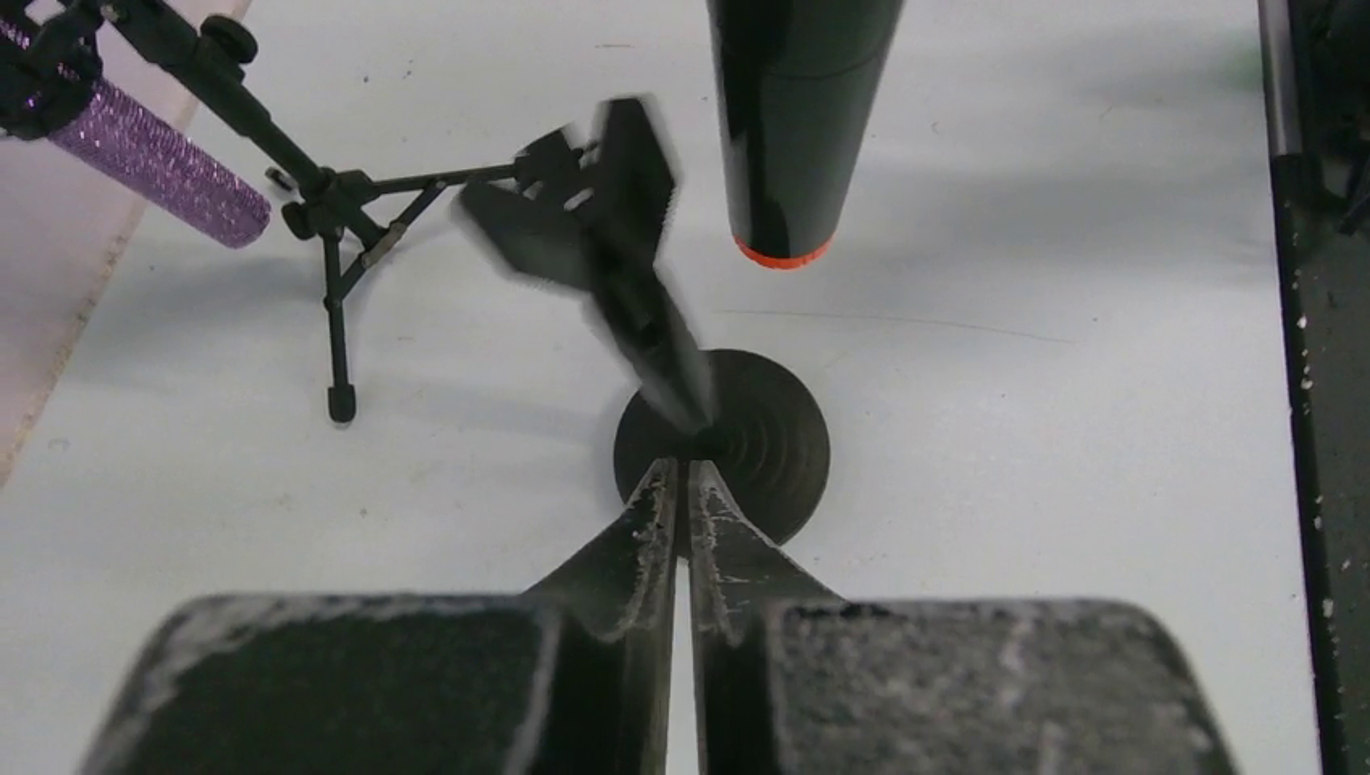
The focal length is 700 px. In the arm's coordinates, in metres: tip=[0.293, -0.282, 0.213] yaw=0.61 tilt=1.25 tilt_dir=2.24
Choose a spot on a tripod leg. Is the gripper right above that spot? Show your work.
Tripod leg: at (340, 394)
Where the gripper would land: (764, 578)
Offset right in the image ≈ -0.236 m
Offset up in the image ≈ 0.104 m
Image right, in the arm's axes = (cos(yaw), sin(yaw)) = (cos(0.61), sin(0.61)) = (0.820, 0.573)
Image up, in the arm's axes = (-sin(yaw), cos(yaw)) = (-0.573, 0.820)
Move = offset right · image right + offset up · image up = -0.236 · (0.820, 0.573) + 0.104 · (-0.573, 0.820) = (-0.253, -0.050) m
Target = tip + move = (0.293, -0.282) + (-0.253, -0.050) = (0.040, -0.332) m
Length of the move = √((-0.253)² + (-0.050)²) = 0.258 m
Lined up (within 0.02 m)? 0.258 ≥ 0.02, so no
